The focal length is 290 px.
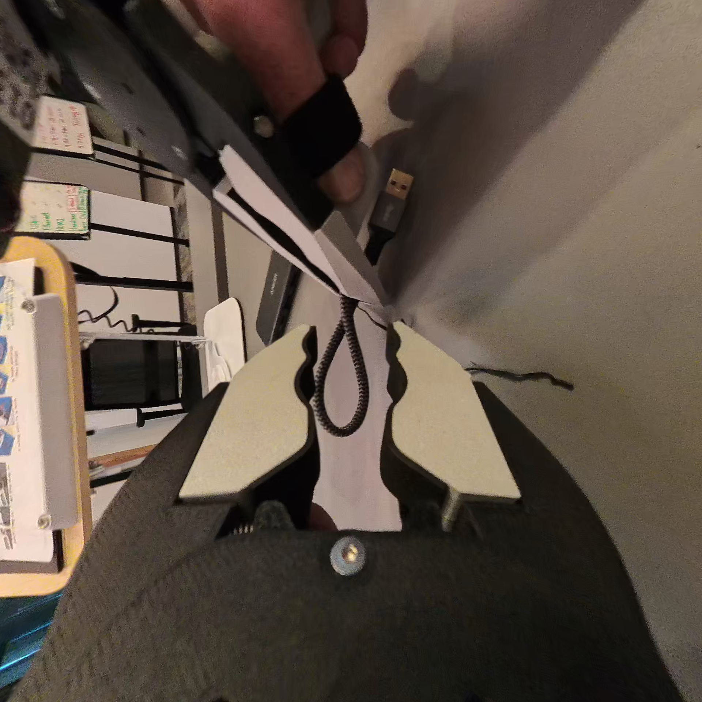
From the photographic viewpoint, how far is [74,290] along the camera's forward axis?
0.29 m

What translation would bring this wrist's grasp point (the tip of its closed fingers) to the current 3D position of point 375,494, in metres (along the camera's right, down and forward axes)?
(0.016, 0.105, 0.052)

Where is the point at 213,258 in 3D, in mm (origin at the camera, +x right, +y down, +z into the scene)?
(-198, -133, 425)

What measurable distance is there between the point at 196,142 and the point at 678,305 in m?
0.17

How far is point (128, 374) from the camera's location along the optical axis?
5.837ft

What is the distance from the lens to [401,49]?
156 millimetres

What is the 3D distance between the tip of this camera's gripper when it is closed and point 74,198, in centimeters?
153.8

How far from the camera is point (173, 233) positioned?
13.727ft

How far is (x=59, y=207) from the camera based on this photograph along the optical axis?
3.558 ft

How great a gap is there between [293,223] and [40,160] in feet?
23.34

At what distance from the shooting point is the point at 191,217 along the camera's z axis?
50.5 centimetres

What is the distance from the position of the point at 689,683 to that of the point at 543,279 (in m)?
0.14

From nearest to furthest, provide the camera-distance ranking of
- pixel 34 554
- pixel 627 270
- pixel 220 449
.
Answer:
1. pixel 220 449
2. pixel 627 270
3. pixel 34 554

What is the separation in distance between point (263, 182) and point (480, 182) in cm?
9.3

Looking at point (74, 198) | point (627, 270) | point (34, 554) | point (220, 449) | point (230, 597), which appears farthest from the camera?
point (74, 198)

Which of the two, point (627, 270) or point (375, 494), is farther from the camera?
point (375, 494)

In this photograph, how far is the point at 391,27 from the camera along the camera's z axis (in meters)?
0.16

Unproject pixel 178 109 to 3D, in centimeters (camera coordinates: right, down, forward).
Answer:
(-5.4, -7.7, 9.3)

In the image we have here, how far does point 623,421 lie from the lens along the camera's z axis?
9.8cm

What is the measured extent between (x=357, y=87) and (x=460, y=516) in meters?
0.23

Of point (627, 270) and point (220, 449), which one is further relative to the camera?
point (627, 270)

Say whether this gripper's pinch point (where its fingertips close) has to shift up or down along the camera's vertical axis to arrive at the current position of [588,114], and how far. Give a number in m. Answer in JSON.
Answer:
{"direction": "up", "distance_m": 0.070}

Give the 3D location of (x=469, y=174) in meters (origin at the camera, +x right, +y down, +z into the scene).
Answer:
(0.054, -0.080, 0.133)

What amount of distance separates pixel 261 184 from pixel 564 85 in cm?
11.3

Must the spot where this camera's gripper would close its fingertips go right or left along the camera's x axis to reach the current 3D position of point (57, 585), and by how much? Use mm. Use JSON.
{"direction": "left", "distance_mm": 272}

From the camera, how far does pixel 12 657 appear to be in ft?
10.62

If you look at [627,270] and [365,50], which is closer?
[627,270]
